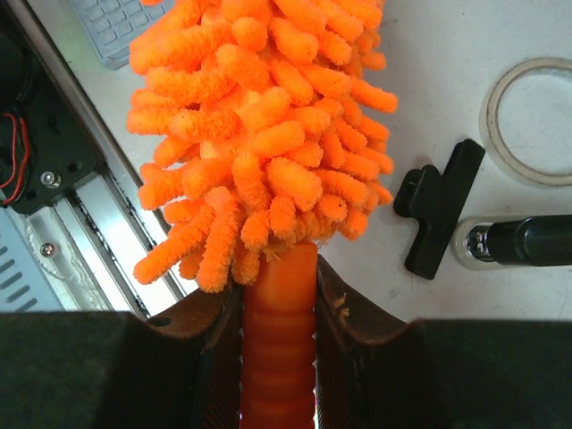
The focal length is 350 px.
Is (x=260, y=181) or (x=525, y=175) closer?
(x=260, y=181)

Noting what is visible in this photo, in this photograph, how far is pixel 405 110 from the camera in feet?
0.843

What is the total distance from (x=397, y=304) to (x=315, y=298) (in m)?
0.156

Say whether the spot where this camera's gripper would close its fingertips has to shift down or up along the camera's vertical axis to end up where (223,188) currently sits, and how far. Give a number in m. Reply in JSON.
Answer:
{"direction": "up", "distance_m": 0.026}

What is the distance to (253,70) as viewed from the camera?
9.3cm

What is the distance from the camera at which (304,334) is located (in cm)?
10.8

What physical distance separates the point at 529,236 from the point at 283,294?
151mm

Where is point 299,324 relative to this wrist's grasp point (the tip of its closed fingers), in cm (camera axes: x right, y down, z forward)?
(0.6, 1.5, -4.2)

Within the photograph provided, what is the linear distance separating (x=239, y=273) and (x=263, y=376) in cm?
3.2

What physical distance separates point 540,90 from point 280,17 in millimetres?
247

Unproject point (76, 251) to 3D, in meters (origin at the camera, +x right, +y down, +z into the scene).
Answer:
(-0.147, 0.023, 0.248)

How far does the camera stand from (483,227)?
22.4cm

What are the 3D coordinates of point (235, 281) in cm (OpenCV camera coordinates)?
(-1.4, 1.8, 10.2)

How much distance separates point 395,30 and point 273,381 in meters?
0.262

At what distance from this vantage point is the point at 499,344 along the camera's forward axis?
1.31 inches

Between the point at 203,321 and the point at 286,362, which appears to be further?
the point at 286,362

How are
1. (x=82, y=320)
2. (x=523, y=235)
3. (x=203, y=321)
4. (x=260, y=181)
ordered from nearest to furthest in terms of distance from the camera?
(x=82, y=320) → (x=203, y=321) → (x=260, y=181) → (x=523, y=235)

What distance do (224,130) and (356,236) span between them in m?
0.056

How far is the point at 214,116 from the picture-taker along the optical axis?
3.73 inches

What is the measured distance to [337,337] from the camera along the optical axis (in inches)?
2.63

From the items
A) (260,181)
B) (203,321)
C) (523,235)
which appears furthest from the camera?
(523,235)

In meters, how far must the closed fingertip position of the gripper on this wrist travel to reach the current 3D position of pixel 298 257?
0.042

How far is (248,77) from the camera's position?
0.093m

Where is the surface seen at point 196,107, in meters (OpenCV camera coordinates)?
(-0.025, -0.031, 0.100)

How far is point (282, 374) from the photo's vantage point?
0.342 ft

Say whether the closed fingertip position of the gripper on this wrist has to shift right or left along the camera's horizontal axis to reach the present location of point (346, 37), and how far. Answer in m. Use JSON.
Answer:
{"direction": "right", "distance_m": 0.020}

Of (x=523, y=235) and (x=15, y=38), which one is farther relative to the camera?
(x=15, y=38)
